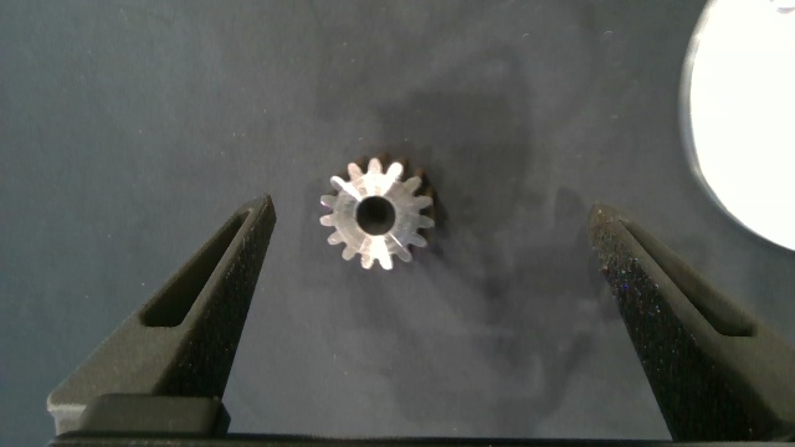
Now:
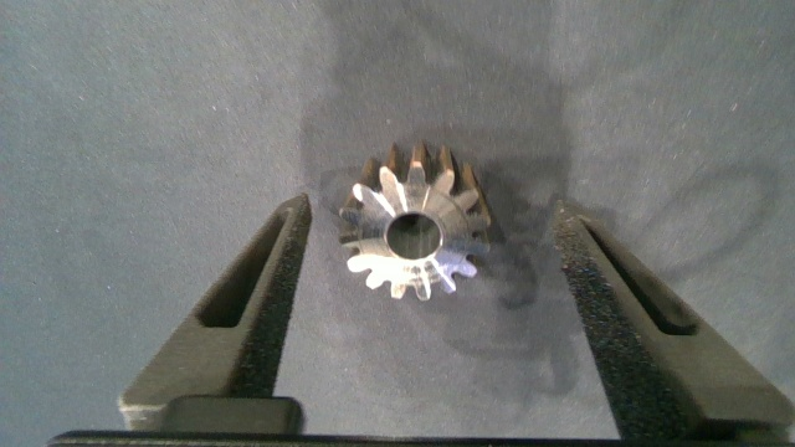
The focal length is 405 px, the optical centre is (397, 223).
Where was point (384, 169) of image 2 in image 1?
[352, 164]
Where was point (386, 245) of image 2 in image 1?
[356, 223]
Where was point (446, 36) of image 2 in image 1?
[398, 72]
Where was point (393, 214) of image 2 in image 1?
[359, 198]
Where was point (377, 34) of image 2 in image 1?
[348, 73]
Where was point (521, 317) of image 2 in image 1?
[480, 299]
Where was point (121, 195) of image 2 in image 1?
[156, 204]
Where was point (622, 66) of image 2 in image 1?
[529, 87]
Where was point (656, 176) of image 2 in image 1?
[572, 170]
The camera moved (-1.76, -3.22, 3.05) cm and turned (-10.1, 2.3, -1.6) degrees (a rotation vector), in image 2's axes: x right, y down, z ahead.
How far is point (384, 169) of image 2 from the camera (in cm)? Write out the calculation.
Match in image 1: (352, 164)
Lens distortion: small
Without the rotation = (352, 164) rotated by (10.1, -2.3, 1.6) degrees = (336, 86)
Disparity in y = 86 - 169 = -83 px
Pixels from centre = 86 - 223 = -137 px
Depth = (focal length * move down - pixels from centre * move ahead) / disparity = (405 * (-3.22) - (-137) * 3.05) / (-83) = (-1304.1 - (-417.85)) / (-83) = -886.25 / (-83) = 10.7 cm
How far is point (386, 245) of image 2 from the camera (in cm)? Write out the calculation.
Match in image 1: (356, 223)
Lens distortion: small
Without the rotation = (356, 223) rotated by (10.1, -2.3, 1.6) degrees = (340, 149)
Disparity in y = 149 - 245 = -96 px
Pixels from centre = 149 - 223 = -74 px
Depth = (focal length * move down - pixels from centre * move ahead) / disparity = (405 * (-3.22) - (-74) * 3.05) / (-96) = (-1304.1 - (-225.7)) / (-96) = -1078.4 / (-96) = 11.2 cm
